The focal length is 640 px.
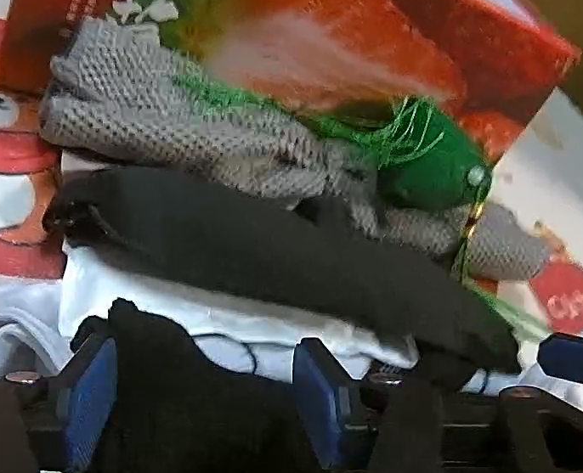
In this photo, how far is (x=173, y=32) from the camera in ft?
0.878

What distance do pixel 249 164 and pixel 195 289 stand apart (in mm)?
81

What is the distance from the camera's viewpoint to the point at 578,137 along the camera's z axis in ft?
2.060

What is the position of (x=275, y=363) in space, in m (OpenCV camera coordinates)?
(-0.005, 0.044, 0.216)

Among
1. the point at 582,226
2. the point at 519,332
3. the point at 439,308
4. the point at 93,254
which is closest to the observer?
the point at 93,254

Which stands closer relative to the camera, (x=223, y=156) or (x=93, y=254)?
(x=93, y=254)

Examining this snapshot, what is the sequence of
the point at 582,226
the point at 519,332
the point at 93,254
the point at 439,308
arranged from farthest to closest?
the point at 582,226 → the point at 519,332 → the point at 439,308 → the point at 93,254

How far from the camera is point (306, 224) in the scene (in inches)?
10.32

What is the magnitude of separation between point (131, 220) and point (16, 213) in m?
0.051

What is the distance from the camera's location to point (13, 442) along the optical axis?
0.251 feet

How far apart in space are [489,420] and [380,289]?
0.154m

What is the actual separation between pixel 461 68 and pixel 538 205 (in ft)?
0.626

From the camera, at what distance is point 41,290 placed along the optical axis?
8.22 inches

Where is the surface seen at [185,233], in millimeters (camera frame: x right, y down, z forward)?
(-38, -1, 224)

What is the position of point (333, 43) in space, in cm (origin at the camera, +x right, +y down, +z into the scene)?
(2.1, -9.0, 29.0)

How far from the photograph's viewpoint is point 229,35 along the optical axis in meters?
0.274

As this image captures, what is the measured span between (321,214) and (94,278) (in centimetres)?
11.6

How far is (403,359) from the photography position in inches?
9.73

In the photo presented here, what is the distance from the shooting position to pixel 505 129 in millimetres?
358

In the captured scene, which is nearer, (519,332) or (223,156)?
(223,156)

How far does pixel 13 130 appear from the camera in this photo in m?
0.257

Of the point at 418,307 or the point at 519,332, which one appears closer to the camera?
the point at 418,307

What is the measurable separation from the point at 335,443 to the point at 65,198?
0.154 m
